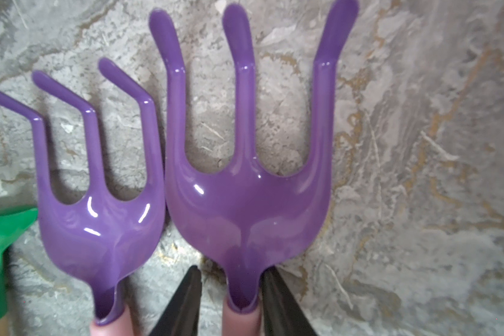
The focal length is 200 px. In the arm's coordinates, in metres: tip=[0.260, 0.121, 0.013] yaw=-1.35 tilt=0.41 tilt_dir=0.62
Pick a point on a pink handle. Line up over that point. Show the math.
Pink handle: pixel (241, 329)
Spot straight below the gripper: (234, 277)
Error right in the image ≈ 0.005 m
Error up in the image ≈ -0.012 m
Image right, in the arm's axes = (cos(yaw), sin(yaw)) = (cos(-1.35), sin(-1.35)) = (0.219, -0.976)
Image up, in the arm's axes = (-sin(yaw), cos(yaw)) = (0.976, 0.219)
Move = error right × image right + error up × image up = 0.005 × (0.219, -0.976) + (-0.012) × (0.976, 0.219) = (-0.011, -0.008) m
New position = tip + move = (0.260, 0.121) + (-0.011, -0.008) = (0.249, 0.113) m
Length of the move = √((-0.011)² + (-0.008)²) = 0.014 m
Lined up before moving (within 0.02 m)? 0.014 < 0.02, so yes
